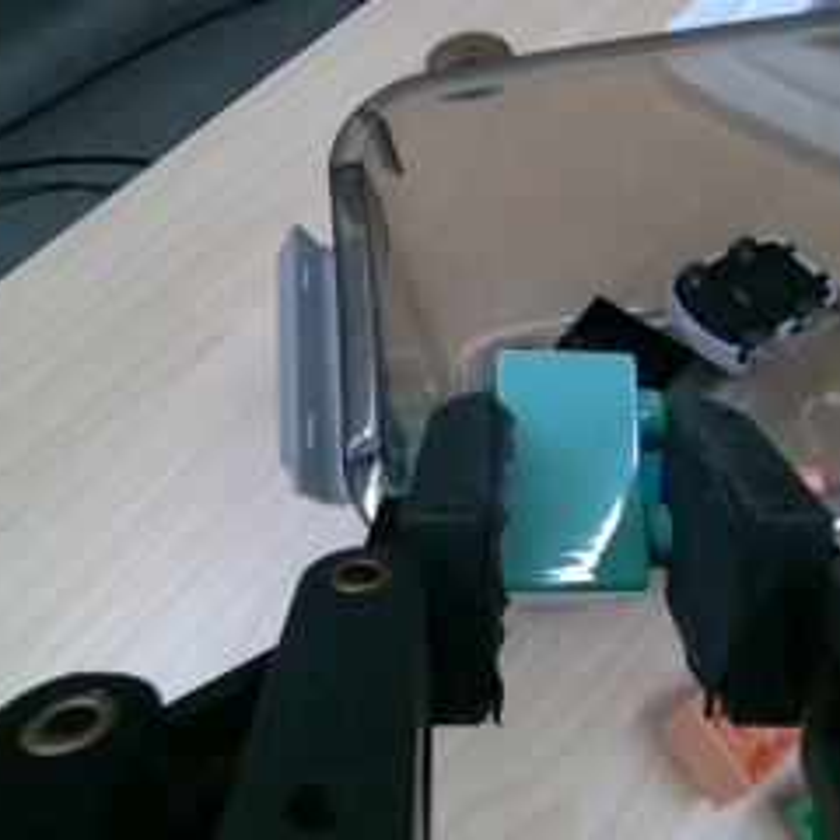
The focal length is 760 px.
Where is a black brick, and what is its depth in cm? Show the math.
Location: (617, 334)
Edge pixels: (579, 321), (676, 378)
Span in the image = √((676 − 579)² + (378 − 321)²) = 113 px
Physical span ≈ 4.6 cm
Depth = focal length × physical span / span in the image = 760 × 4.6 / 113 = 30.9 cm
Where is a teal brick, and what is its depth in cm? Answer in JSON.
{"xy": [572, 467], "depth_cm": 10.8}
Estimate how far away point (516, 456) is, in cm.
10.9
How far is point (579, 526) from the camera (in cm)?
10.2
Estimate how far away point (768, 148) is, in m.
0.384
